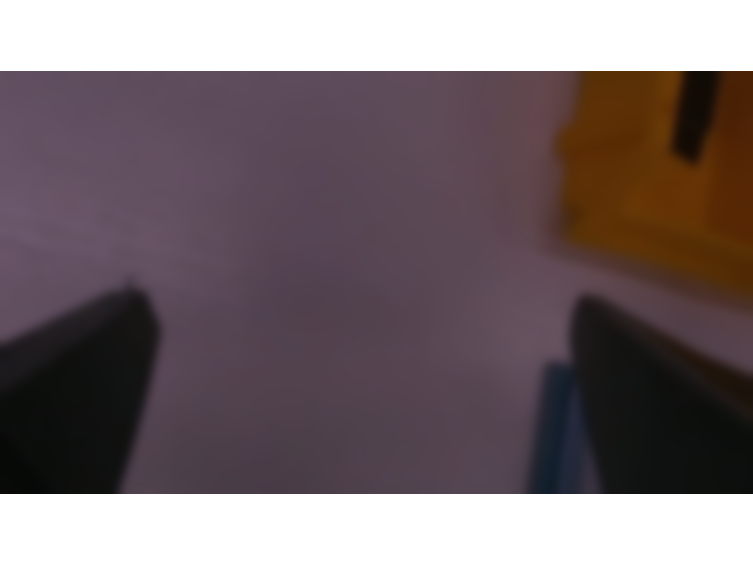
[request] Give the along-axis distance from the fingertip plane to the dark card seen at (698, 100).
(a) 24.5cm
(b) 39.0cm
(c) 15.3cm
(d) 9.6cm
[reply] a
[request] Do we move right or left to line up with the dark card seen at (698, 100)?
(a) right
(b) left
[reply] a
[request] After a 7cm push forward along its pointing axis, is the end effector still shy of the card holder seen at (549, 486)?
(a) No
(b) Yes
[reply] a
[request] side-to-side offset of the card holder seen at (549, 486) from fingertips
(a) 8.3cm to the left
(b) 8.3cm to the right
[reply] b
